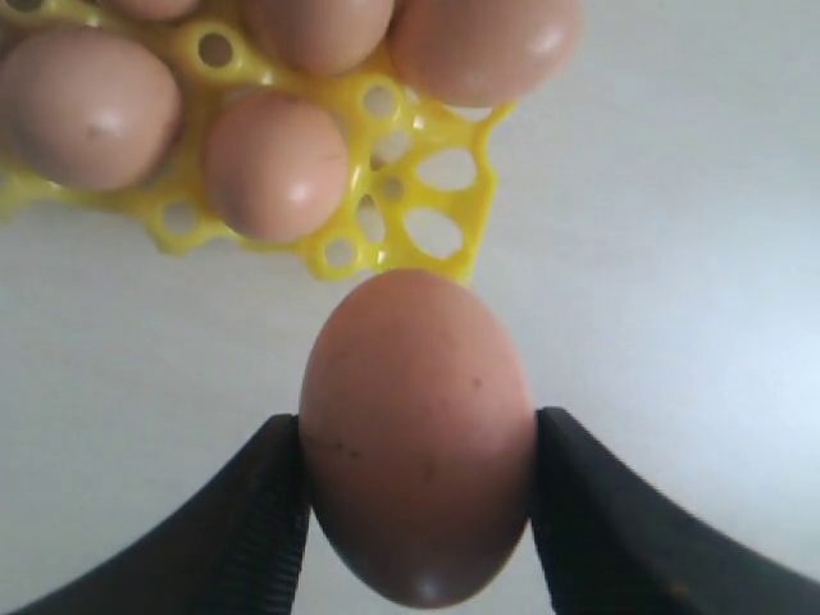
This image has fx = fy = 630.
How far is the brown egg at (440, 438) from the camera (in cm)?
10.8
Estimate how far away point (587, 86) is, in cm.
26.2
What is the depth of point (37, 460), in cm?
22.4
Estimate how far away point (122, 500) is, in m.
0.233
